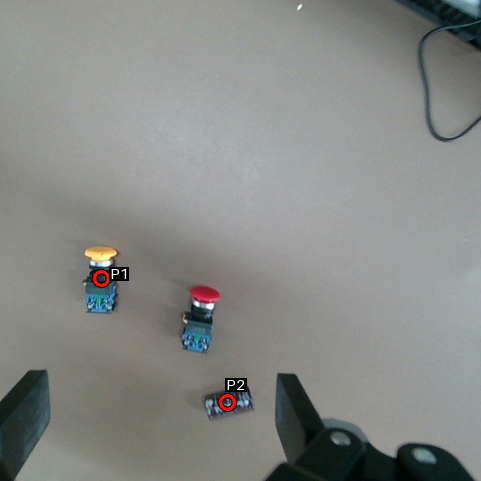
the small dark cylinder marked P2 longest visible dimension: 6 cm
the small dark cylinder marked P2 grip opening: 3 cm
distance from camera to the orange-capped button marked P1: 48 cm
